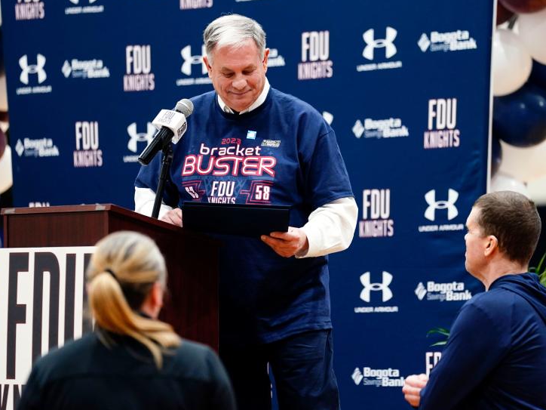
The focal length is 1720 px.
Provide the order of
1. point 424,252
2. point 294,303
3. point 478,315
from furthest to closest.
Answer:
point 424,252
point 294,303
point 478,315

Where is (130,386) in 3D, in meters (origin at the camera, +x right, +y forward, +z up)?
(-0.27, 3.29, -0.35)

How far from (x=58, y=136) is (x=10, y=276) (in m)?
6.92

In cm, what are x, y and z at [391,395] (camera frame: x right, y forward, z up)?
(70, 1025, -113)

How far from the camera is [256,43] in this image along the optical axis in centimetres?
557

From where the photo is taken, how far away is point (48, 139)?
38.5 feet

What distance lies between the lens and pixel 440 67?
10135 millimetres

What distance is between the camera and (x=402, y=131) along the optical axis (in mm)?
10318

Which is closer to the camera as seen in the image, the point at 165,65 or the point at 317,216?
the point at 317,216

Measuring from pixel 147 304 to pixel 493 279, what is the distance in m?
1.89

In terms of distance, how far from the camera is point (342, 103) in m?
10.6

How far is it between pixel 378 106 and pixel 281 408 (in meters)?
5.10

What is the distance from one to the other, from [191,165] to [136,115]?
5798 mm

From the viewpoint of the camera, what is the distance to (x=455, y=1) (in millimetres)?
10046

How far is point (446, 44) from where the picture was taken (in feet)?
33.2

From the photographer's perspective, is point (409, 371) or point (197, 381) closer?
point (197, 381)

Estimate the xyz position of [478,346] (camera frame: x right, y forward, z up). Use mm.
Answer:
(553, 4624, -381)

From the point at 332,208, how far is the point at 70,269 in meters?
1.11

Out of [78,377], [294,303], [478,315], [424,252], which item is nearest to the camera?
[78,377]

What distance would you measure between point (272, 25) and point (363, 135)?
100cm

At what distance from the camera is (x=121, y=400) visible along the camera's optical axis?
10.7 ft

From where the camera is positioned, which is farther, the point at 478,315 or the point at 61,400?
the point at 478,315

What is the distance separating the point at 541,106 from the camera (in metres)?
10.2
